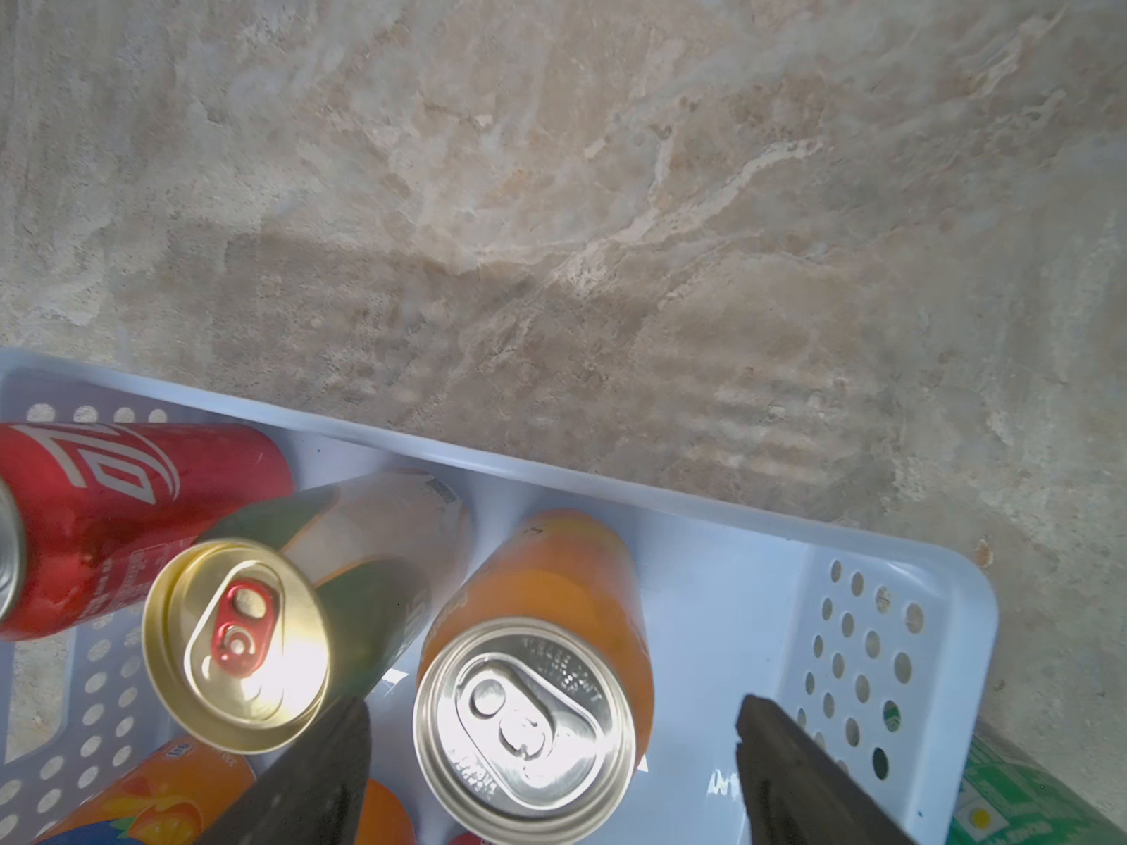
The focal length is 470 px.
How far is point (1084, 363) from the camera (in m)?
0.20
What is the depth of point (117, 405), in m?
0.19
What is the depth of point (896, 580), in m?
0.15
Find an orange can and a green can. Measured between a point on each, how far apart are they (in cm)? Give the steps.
Orange can: pixel (532, 711), depth ≈ 11.5 cm
Green can: pixel (302, 593), depth ≈ 12.3 cm
Gap in the image plane ≈ 6.5 cm
Depth gap = 12.3 − 11.5 = 0.8 cm
Straight-line distance = √(gap in the image plane² + depth gap²) = √(6.5² + 0.8²) = 6.5 cm
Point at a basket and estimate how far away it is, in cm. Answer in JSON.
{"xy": [833, 620], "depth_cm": 18.7}
